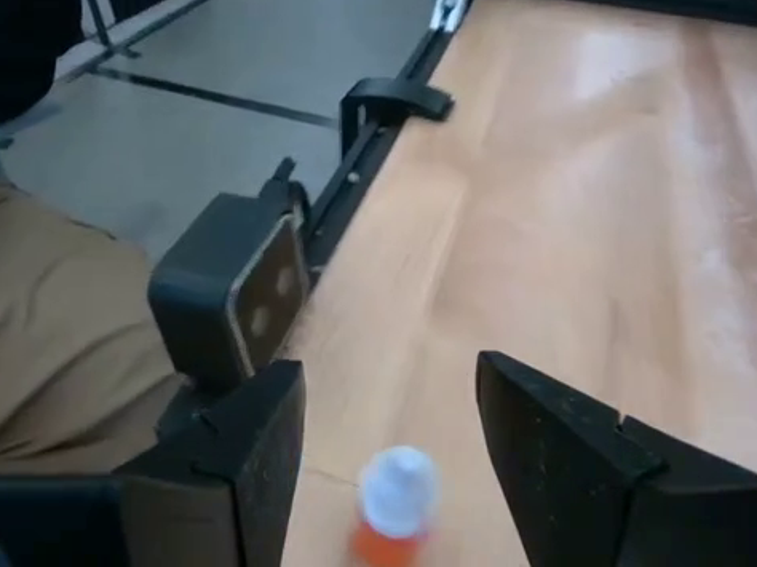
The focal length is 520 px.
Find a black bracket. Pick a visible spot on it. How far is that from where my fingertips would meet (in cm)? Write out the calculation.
Where the fingertips would meet: at (393, 370), depth ≈ 10.9 cm
Black bracket: at (384, 101), depth ≈ 30.0 cm
Forward = object depth - fingertip depth = 30.0 - 10.9 = 19.1 cm
Right of the fingertips ≈ 1.3 cm
Down from the fingertips ≈ -12.3 cm
Distance = sqrt(forward^2 + right^2 + down^2) = sqrt(19.1^2 + 1.3^2 + (-12.3)^2) = 22.8 cm
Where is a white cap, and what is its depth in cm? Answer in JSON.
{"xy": [398, 494], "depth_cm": 10.9}
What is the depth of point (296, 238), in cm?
16.3
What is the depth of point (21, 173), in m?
1.54
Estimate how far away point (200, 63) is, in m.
2.07
